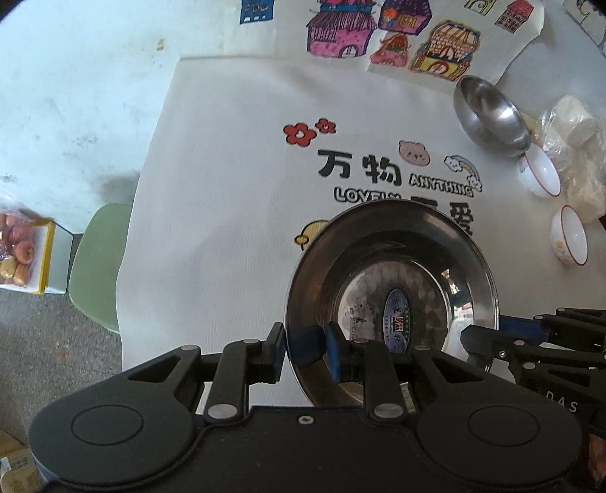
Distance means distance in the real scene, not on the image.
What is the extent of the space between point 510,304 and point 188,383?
12.50 inches

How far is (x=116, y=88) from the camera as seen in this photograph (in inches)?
11.10

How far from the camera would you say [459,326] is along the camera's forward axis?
180 millimetres

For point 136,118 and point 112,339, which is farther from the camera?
point 112,339

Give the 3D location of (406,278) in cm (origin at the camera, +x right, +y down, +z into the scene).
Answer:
(6.8, 1.1, 18.2)

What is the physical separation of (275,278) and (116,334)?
83.7 centimetres

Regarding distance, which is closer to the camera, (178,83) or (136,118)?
(178,83)

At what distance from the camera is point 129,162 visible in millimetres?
463

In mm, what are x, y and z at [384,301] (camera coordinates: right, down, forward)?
(51, 26, 178)

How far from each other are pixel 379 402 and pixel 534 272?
0.341 metres

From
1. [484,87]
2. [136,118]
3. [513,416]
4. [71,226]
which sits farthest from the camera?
[71,226]

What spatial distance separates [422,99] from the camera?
30.6cm

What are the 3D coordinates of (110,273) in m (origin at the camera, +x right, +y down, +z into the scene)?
(-0.373, 0.023, 0.446)

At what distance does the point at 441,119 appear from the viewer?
303 mm

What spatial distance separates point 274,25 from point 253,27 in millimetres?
24

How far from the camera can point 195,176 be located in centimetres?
23.3

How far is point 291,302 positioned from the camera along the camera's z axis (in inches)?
5.98

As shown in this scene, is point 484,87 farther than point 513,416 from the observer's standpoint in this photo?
Yes

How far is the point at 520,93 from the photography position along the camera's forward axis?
0.293 meters

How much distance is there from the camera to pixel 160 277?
20.4 cm

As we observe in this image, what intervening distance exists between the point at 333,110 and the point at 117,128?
365 mm

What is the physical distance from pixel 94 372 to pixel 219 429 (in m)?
1.015

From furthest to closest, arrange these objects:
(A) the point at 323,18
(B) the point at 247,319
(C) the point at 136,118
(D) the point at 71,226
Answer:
(D) the point at 71,226
(C) the point at 136,118
(A) the point at 323,18
(B) the point at 247,319
